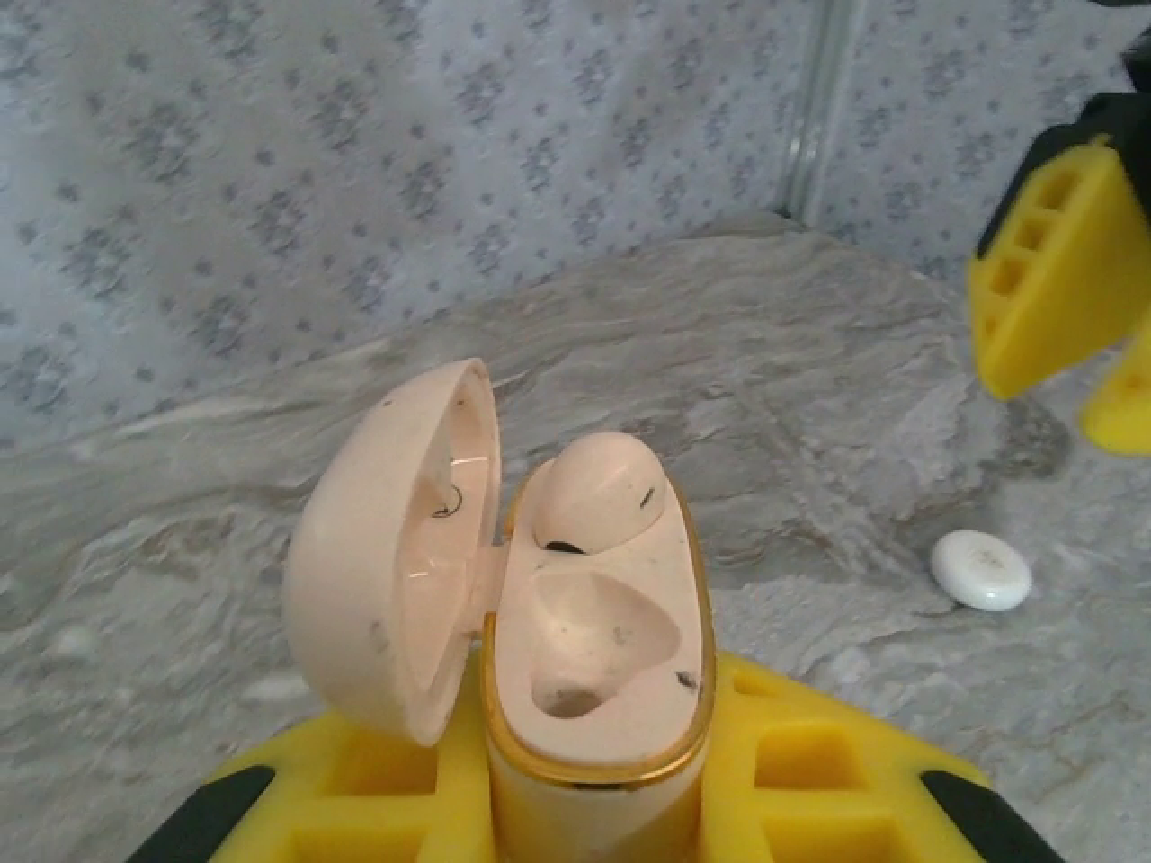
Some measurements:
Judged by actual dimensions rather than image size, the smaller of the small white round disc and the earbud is the earbud.
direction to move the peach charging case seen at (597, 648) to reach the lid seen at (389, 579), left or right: left
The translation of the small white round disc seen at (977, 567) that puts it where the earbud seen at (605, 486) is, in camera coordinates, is 20.8 cm left, 6.6 cm up and 29.4 cm back.
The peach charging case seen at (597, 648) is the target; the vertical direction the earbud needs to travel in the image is down.
